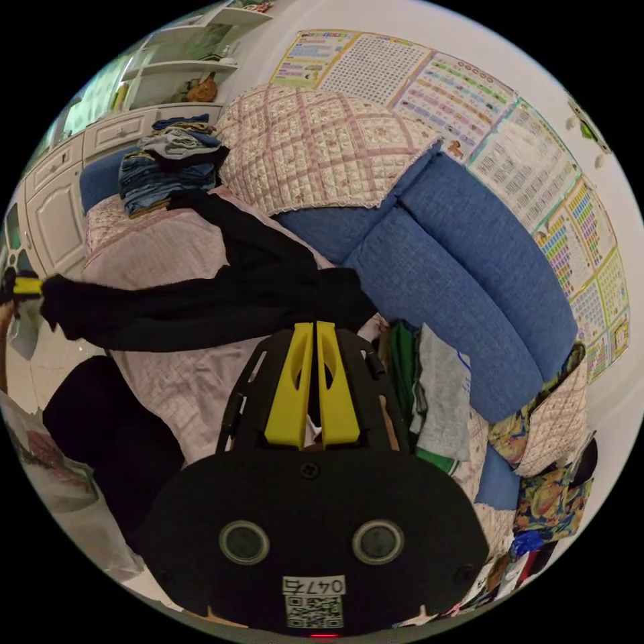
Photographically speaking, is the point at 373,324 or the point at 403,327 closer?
the point at 403,327

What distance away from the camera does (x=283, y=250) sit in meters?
0.68

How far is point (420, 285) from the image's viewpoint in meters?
0.65

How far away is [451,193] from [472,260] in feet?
0.92

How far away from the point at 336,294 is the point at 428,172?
2.224 ft

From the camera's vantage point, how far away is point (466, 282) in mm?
617

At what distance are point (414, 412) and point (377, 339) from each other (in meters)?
0.40

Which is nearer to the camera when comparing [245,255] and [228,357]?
[228,357]

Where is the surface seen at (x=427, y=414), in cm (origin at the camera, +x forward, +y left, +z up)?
(33.0, -21.3, -17.6)

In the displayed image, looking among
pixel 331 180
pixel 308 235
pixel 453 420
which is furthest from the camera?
pixel 308 235

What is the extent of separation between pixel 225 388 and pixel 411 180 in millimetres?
1006

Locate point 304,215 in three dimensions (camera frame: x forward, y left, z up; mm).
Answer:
(726, 84, 490)

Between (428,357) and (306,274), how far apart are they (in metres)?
0.47

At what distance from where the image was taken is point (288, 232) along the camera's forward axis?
30.79 inches

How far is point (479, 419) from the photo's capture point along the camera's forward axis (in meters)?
0.76

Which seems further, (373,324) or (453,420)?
(373,324)

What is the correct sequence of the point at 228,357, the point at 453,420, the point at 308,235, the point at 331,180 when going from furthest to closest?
the point at 308,235, the point at 331,180, the point at 228,357, the point at 453,420

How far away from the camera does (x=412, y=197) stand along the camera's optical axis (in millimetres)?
606

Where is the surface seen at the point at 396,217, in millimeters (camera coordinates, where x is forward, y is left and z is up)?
(659, -297, 456)

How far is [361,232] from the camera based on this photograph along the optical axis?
2.381ft

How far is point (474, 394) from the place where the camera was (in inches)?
27.61

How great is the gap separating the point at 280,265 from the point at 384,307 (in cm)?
43.6

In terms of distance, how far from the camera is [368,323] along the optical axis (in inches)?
30.19
